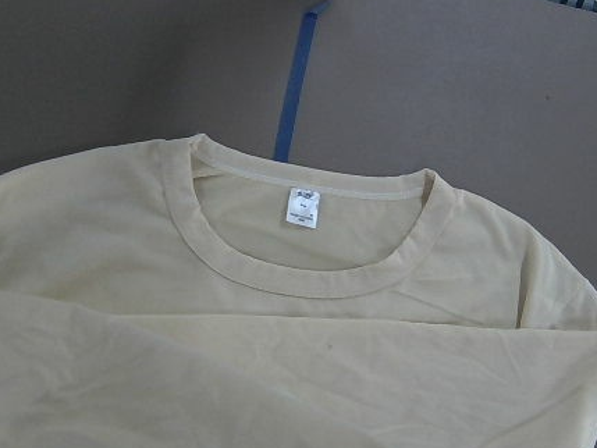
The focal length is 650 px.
> So how far away from us is pixel (550, 436) in this picture?
[1] 32.9 inches
[2] 3.4 inches
[3] 7.3 inches
[4] 15.5 inches
[4]
> From where this photo was taken, how far away is pixel (95, 213)?
[1] 16.0 inches
[2] 10.1 inches
[1]
> Can you tell how far pixel (422, 265) is from the camera?
[1] 4.3 inches
[2] 2.2 inches
[3] 16.9 inches
[4] 8.6 inches
[3]
> Please compute the straight-line distance between pixel (95, 213) and pixel (550, 436).
[1] 12.3 inches
[2] 34.3 inches
[3] 20.5 inches
[4] 57.4 inches
[1]
